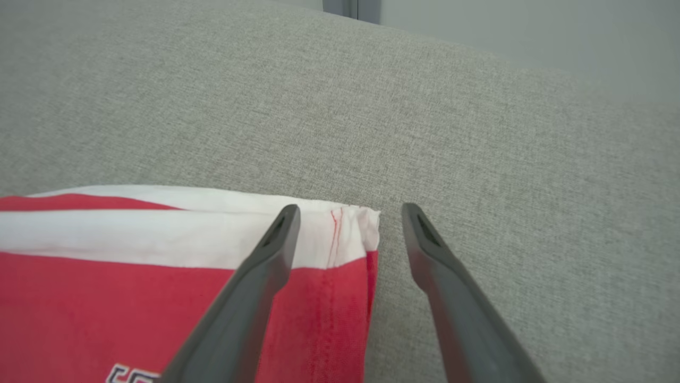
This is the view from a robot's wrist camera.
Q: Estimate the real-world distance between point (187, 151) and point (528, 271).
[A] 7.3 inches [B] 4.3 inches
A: [A] 7.3 inches
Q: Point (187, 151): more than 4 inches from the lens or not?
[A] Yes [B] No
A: [A] Yes
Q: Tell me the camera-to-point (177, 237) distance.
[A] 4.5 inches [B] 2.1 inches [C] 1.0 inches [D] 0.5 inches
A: [A] 4.5 inches
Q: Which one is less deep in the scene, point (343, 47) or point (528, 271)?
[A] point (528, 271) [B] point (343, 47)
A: [A] point (528, 271)
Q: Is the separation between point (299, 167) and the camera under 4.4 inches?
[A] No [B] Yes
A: [A] No
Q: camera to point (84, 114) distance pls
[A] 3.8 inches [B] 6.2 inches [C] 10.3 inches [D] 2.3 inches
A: [B] 6.2 inches
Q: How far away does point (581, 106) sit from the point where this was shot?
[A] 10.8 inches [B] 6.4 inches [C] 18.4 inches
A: [B] 6.4 inches
